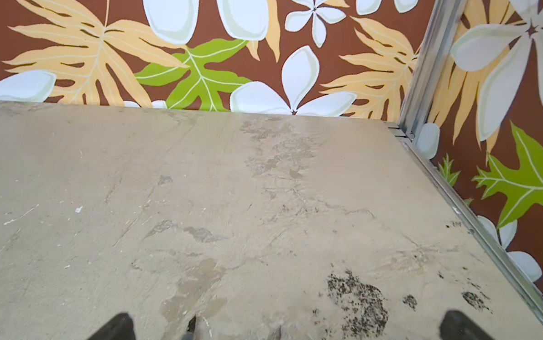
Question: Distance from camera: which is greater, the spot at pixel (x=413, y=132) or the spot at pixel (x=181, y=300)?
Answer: spot at pixel (x=413, y=132)

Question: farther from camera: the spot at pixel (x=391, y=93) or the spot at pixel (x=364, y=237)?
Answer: spot at pixel (x=391, y=93)

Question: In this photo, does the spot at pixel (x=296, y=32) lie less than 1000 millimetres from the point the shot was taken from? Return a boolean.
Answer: True

